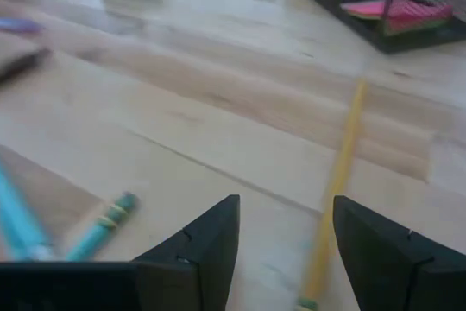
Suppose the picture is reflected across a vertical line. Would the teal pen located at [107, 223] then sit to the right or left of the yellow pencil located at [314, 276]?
Right.
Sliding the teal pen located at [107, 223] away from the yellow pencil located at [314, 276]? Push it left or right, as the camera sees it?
Left.
